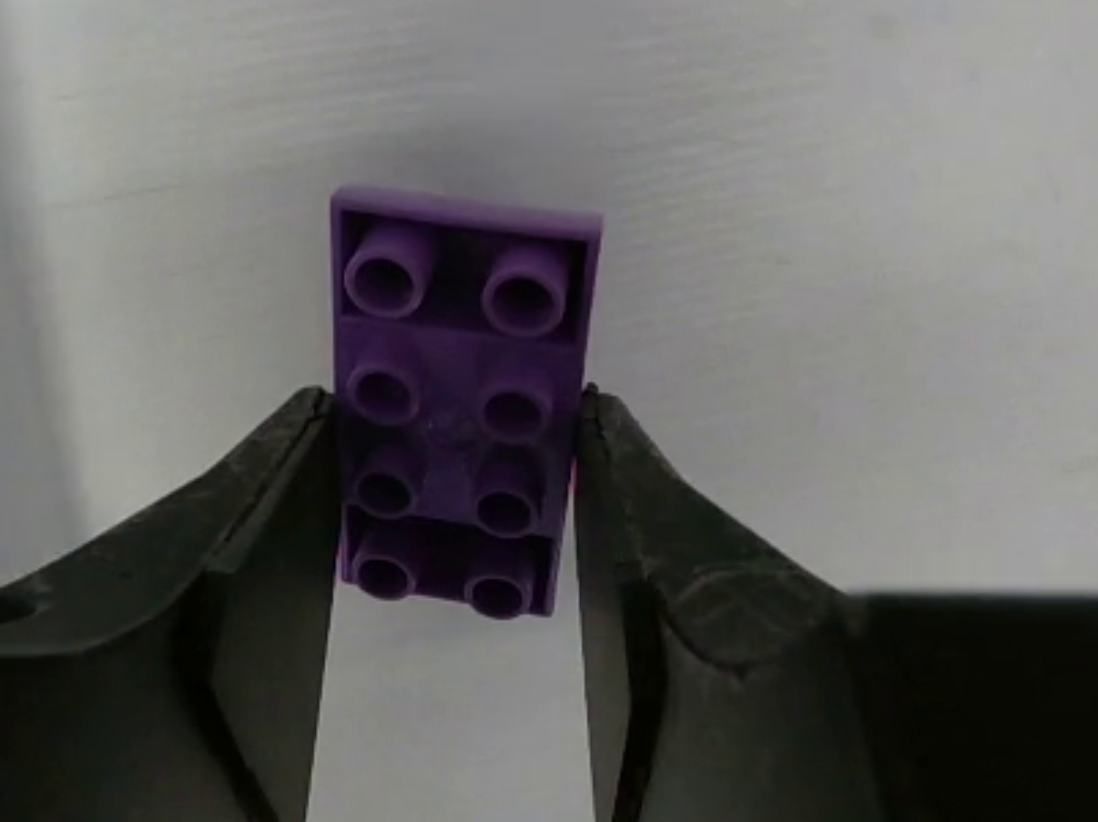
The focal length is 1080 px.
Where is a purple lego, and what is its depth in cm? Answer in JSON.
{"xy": [460, 301], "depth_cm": 13.1}
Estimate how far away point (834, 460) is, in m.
0.22
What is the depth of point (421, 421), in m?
0.14
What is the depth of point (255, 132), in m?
0.19
